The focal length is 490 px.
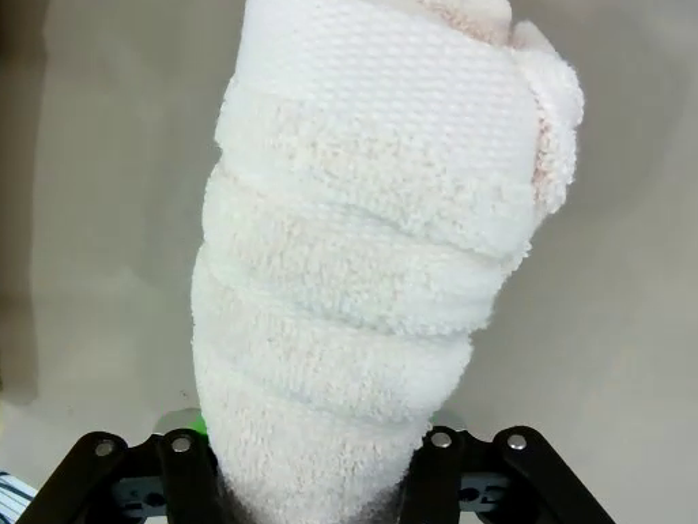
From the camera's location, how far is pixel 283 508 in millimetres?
95

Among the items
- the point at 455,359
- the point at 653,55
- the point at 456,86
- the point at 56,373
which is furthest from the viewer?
the point at 56,373

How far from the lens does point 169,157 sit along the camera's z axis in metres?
0.150

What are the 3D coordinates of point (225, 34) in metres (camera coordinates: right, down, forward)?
(-0.037, -0.069, 0.136)

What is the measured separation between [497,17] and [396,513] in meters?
0.106

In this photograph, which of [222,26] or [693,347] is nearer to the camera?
[222,26]

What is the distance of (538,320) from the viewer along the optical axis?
6.21 inches

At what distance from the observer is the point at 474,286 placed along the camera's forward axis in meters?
0.085

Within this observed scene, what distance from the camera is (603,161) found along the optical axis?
0.453 feet

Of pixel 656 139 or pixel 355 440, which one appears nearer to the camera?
pixel 355 440

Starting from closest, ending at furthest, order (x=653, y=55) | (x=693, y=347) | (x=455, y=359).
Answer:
(x=455, y=359)
(x=653, y=55)
(x=693, y=347)

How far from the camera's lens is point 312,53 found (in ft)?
0.240

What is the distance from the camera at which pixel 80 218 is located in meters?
0.160

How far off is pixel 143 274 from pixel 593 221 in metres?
0.154

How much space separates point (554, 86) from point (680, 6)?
0.096 meters

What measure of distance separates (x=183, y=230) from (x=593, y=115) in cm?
13.7

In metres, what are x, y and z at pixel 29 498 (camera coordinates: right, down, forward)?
(-0.370, 0.282, 0.446)

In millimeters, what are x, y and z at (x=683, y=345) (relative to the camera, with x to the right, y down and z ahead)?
(128, 32, 156)

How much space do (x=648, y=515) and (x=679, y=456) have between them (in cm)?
3.8

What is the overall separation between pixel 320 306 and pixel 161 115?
100 millimetres

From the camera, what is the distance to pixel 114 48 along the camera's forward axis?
0.456ft

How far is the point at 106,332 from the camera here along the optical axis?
0.576 ft

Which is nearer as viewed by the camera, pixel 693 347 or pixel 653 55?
pixel 653 55
